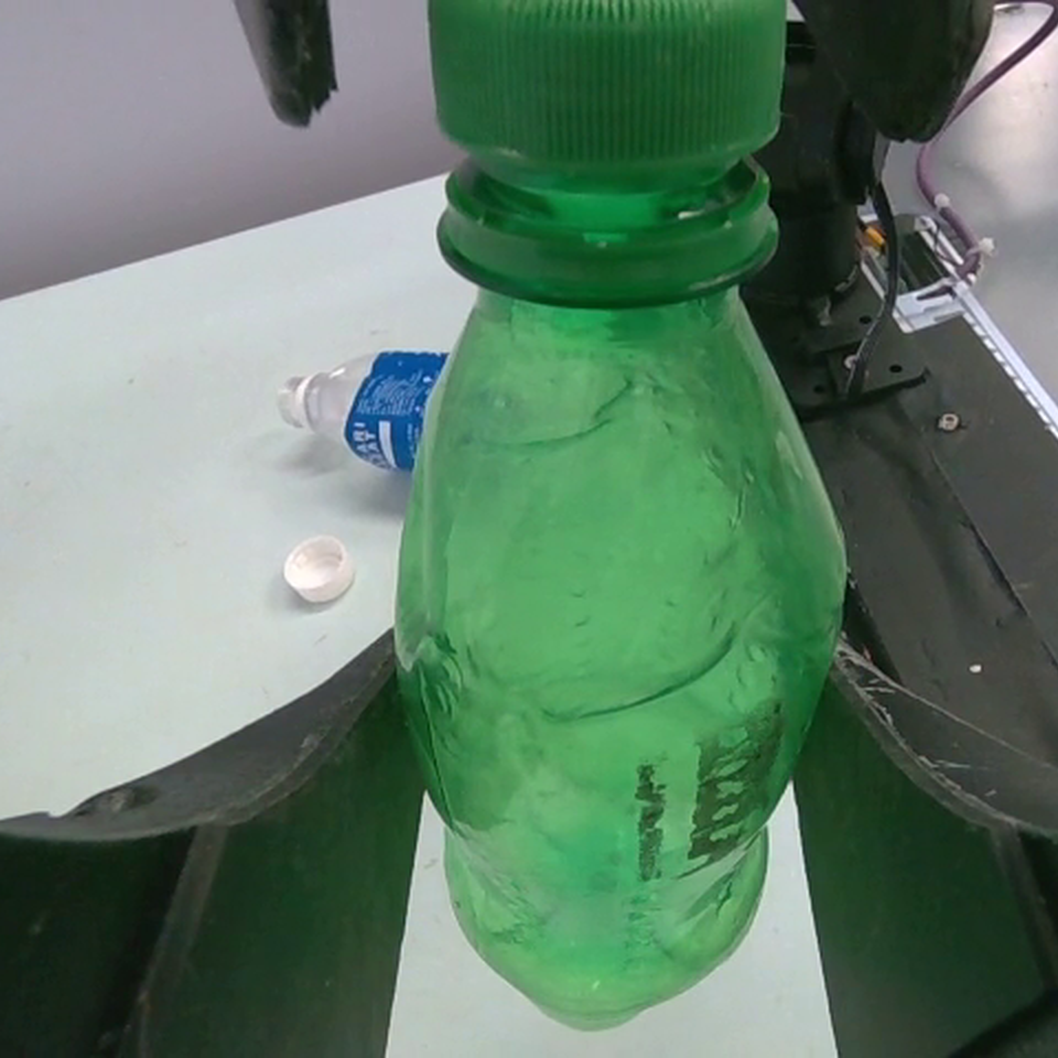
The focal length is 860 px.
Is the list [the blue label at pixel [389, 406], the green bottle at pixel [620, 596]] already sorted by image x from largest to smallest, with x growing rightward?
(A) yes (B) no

(B) no

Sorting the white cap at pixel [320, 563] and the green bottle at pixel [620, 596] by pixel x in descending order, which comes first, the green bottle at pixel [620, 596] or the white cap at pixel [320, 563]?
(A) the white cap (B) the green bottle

(B) the green bottle

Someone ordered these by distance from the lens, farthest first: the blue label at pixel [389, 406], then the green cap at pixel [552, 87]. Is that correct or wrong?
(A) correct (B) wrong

(A) correct

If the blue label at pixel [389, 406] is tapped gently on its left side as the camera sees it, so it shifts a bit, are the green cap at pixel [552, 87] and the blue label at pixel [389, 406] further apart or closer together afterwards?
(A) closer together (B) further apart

(A) closer together

